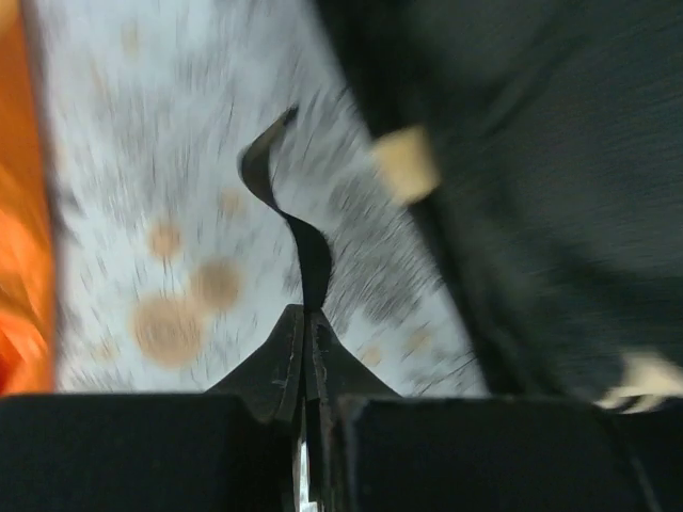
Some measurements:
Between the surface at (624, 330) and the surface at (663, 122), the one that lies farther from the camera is the surface at (624, 330).
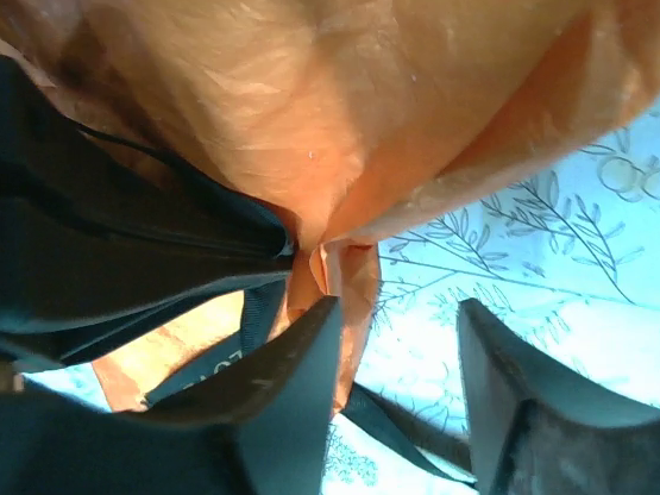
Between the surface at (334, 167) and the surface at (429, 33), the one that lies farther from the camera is the surface at (334, 167).
